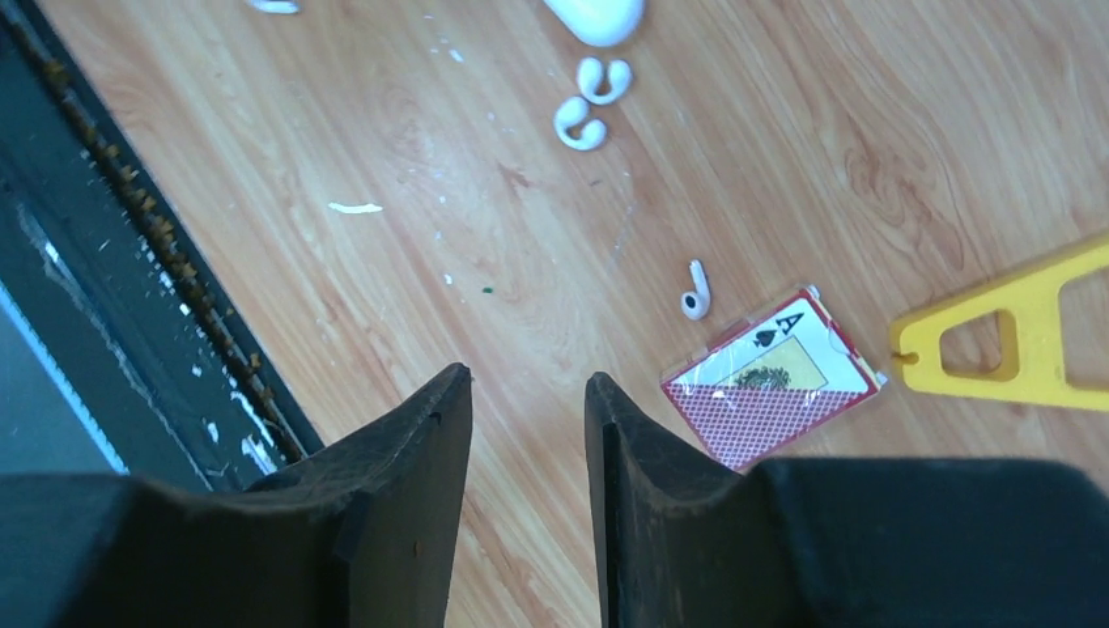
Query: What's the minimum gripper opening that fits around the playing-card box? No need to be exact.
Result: Approximately 9 cm.
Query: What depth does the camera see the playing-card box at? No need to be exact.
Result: I'd estimate 29 cm.
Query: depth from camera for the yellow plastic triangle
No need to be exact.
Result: Estimated at 27 cm.
